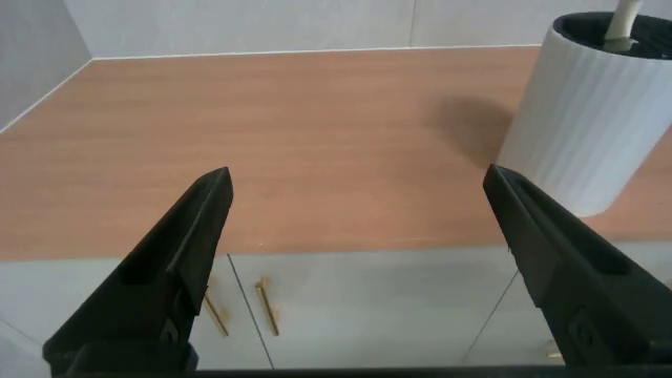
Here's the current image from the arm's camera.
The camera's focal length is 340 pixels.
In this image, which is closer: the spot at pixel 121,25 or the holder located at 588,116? the holder located at 588,116
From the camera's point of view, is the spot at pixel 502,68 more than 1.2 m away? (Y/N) N
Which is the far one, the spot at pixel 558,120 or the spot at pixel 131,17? the spot at pixel 131,17
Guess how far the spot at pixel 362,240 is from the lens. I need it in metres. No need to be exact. approximately 0.40 m
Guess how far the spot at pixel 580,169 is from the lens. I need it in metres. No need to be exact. approximately 0.38 m
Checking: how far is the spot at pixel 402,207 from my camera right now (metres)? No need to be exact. approximately 0.44 m
